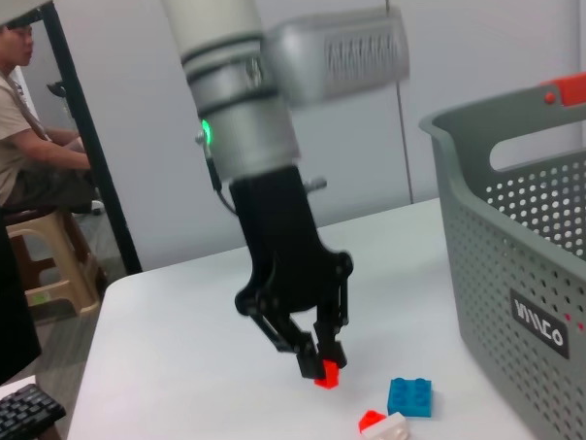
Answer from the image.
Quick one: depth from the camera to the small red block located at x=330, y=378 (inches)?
It's roughly 17.1 inches from the lens.
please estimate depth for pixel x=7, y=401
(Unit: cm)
87.6 centimeters.
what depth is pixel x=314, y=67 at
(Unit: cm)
Roughly 35.2 centimeters from the viewpoint.
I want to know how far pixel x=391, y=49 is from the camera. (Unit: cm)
I'd say 37.2 centimeters.
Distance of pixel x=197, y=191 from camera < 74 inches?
Yes.
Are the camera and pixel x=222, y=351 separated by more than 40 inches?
No.
